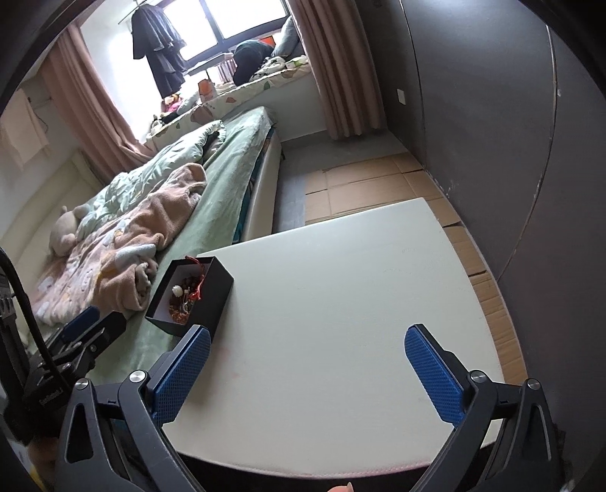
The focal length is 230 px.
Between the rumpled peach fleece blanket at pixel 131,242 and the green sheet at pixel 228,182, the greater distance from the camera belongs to the green sheet.
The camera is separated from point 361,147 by 55.4 in.
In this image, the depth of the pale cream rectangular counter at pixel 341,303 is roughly 11.0 in.
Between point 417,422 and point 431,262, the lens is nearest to point 417,422.
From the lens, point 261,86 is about 50.1 in away.
